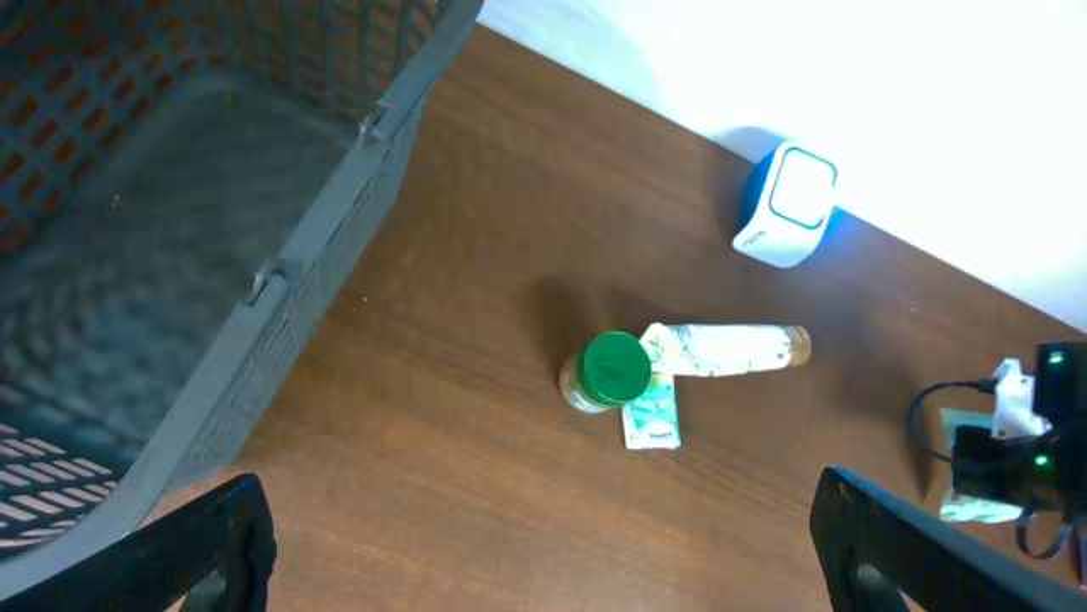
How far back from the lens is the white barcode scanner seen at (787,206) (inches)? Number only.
25.1
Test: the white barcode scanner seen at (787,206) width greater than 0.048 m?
Yep
